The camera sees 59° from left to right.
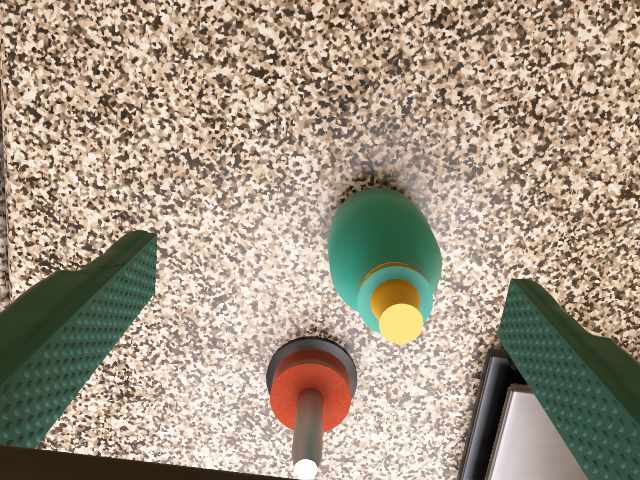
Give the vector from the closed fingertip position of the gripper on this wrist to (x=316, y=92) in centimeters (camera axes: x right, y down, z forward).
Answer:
(-0.8, -17.0, 37.4)

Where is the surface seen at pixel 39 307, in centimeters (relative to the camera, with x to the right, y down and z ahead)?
(-6.7, 1.6, 13.5)

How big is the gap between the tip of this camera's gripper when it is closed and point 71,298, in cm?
9.4

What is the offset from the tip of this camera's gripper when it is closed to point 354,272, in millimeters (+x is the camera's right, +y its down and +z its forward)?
(25, 11, 272)

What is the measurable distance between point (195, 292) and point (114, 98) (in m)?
0.23

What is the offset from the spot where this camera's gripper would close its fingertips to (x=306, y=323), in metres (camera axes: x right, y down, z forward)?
(-0.020, 0.081, 0.452)

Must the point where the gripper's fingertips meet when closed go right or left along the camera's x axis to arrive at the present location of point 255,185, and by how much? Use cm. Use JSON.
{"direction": "left", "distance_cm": 7.5}

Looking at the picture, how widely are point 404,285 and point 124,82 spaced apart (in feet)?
1.20

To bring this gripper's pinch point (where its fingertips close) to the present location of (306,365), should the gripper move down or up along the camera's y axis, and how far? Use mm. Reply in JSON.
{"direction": "down", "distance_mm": 122}

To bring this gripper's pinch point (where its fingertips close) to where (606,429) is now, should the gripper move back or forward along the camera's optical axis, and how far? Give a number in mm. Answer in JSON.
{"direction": "back", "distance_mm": 75}

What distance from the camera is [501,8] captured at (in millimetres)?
554

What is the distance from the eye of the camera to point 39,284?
0.483 feet

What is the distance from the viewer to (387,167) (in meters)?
0.60

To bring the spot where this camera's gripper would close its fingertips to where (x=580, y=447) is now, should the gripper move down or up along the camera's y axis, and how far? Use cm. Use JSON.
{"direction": "down", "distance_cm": 3.6}

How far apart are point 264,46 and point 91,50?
0.18 m

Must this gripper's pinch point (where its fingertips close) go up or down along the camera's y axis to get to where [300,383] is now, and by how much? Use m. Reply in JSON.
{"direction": "down", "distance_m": 0.144}

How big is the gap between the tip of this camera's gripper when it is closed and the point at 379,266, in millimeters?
246

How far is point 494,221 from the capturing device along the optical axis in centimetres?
61.9

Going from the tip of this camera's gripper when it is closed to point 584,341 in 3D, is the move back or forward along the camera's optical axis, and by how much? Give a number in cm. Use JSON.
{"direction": "back", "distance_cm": 5.1}

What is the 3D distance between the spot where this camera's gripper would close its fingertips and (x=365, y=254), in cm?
27.2
